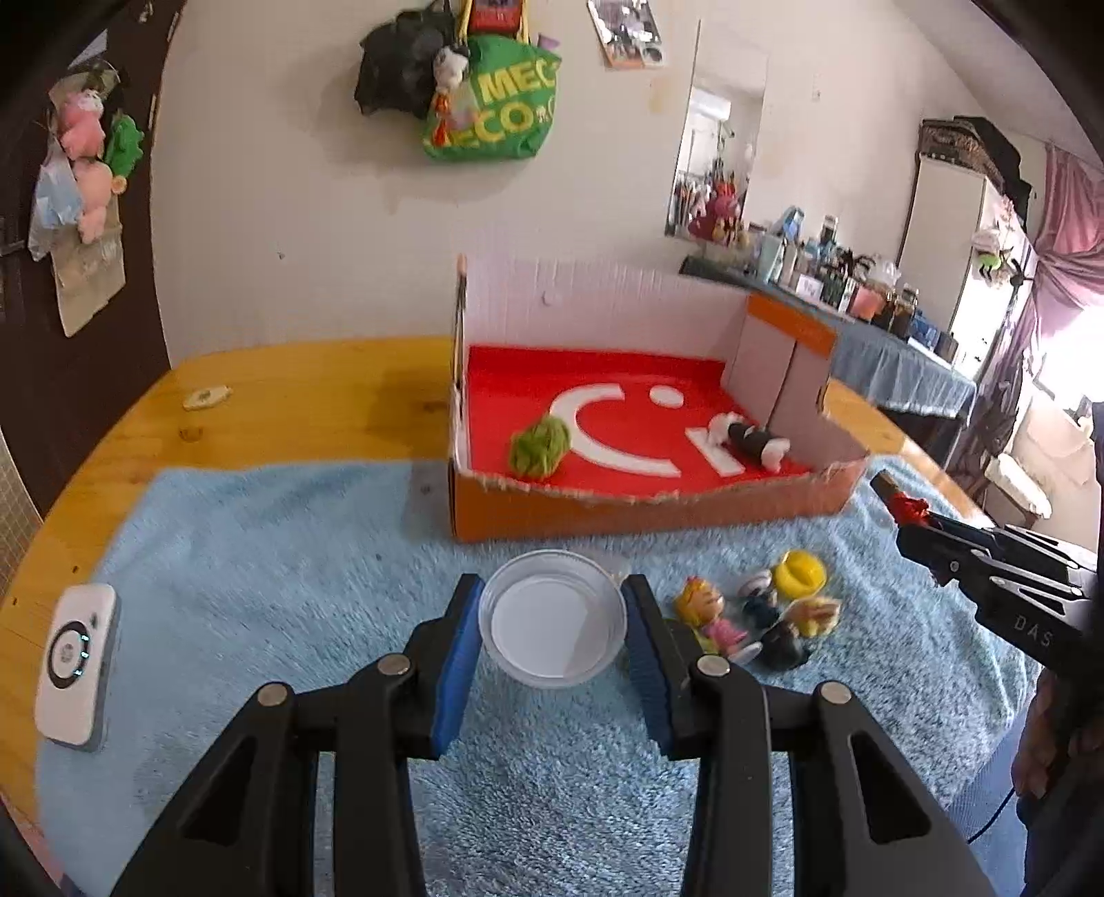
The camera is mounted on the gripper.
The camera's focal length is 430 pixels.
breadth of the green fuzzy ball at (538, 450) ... 43 mm
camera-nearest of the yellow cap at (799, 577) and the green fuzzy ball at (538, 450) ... the yellow cap
